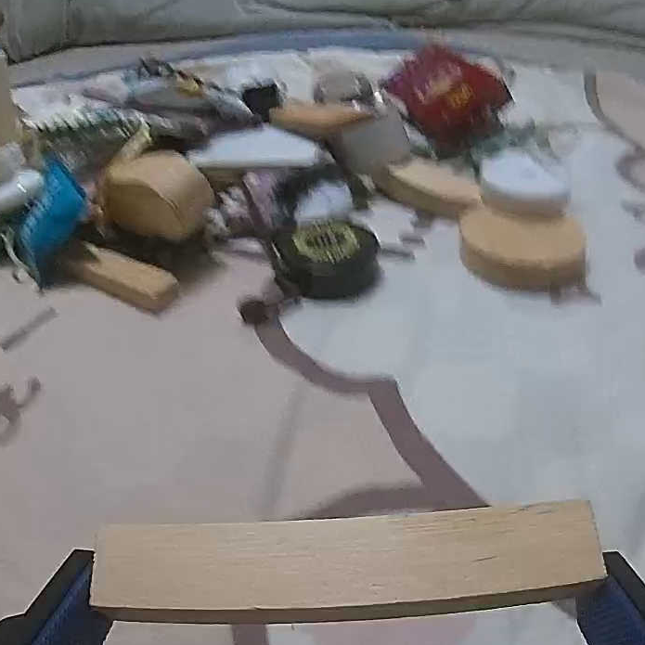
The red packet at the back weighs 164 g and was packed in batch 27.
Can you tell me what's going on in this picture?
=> A gripper holds a pale wooden block above a pink and white patterned cloth, with a jumble of wooden pieces, a red packet and other small items lying behind it.
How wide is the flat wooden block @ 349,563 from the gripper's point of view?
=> around 0.7in
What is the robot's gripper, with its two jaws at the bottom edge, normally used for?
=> Grasping and holding objects
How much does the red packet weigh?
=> 164 g
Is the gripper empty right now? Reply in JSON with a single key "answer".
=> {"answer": "no"}
